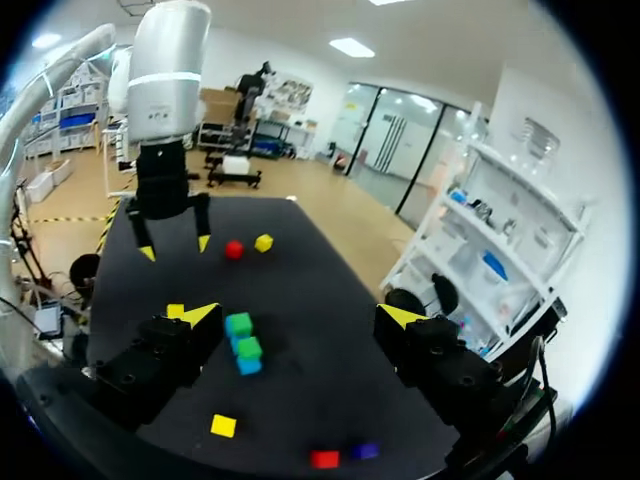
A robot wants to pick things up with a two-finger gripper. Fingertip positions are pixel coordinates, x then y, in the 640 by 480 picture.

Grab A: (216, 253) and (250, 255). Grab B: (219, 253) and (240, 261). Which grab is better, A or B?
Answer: A

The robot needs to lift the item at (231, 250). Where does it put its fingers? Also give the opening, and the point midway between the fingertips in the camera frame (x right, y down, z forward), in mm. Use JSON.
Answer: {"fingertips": [[221, 251], [245, 254]], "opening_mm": 63, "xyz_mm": [-178, 52, 507]}

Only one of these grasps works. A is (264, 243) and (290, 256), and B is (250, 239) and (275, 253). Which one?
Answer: B

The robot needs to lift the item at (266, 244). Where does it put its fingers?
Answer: [[252, 242], [273, 248]]

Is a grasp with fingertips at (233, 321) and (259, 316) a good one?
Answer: No

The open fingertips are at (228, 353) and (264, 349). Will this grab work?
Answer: Yes

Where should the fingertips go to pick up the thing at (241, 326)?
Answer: [[228, 344], [257, 339]]

